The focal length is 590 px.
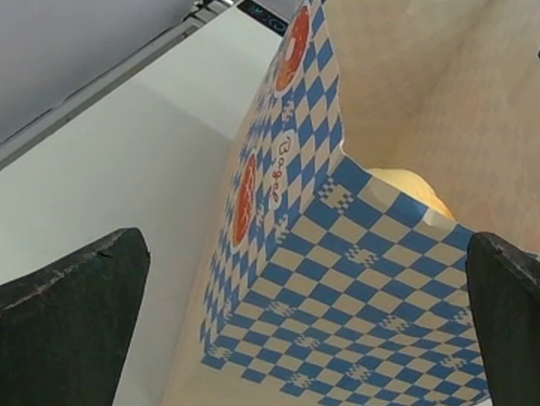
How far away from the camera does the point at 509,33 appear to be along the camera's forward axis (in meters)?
0.372

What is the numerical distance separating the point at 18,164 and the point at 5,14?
0.118 m

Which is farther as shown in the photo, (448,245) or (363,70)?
(363,70)

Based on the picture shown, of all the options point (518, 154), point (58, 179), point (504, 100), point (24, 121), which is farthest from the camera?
point (24, 121)

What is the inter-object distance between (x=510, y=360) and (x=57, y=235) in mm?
407

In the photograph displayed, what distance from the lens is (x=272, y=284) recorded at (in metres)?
0.258

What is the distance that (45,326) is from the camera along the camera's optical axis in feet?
0.335

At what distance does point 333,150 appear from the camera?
8.11 inches

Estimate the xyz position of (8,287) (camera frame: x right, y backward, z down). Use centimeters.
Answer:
(-4.5, -10.7, 1.5)

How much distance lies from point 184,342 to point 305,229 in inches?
7.89

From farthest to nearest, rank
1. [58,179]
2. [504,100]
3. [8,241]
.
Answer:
1. [58,179]
2. [8,241]
3. [504,100]

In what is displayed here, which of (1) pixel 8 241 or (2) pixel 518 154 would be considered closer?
(2) pixel 518 154

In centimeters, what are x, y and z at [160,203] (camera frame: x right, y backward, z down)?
(-9.2, -51.0, 0.0)

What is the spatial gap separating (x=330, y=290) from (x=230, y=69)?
0.442 meters

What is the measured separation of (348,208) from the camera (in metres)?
0.211

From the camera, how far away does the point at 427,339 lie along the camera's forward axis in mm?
273

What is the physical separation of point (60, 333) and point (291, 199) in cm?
14.1

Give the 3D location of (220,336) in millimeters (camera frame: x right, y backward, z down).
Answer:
(-24, -300, 67)

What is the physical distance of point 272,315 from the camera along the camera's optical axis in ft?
0.911

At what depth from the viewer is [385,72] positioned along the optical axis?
462 mm

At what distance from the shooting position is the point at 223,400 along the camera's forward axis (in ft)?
1.170

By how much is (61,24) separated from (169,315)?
0.265 metres

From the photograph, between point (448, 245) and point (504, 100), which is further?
point (504, 100)
